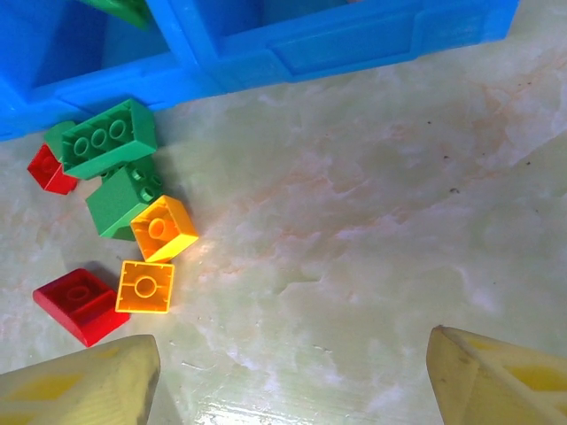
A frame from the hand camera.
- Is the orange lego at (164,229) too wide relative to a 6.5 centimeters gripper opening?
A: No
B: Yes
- A
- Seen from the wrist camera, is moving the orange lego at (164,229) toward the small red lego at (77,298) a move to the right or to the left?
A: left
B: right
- A
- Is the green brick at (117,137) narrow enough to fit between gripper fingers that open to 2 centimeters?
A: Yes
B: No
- B
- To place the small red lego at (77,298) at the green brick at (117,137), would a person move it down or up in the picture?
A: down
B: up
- B
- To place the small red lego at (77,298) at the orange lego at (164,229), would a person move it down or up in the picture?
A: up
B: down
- A
